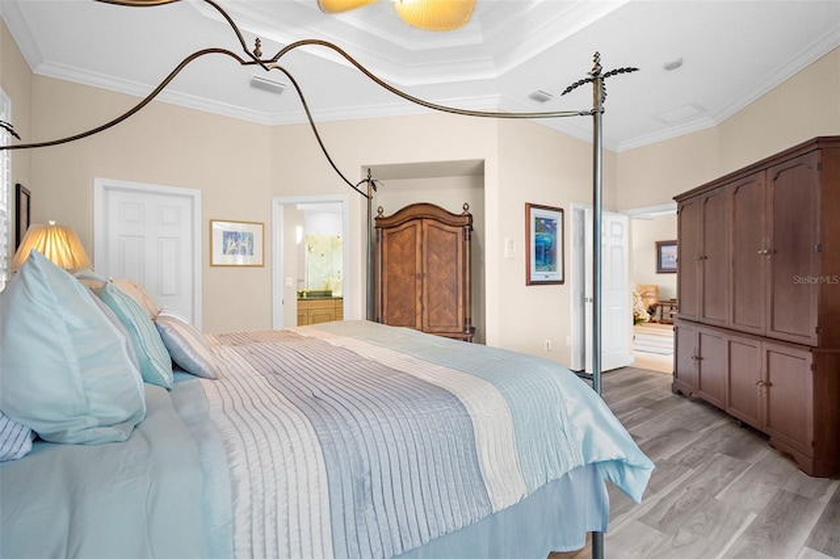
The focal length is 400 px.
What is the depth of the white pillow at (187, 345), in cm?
153.0
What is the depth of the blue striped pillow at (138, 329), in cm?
134.6
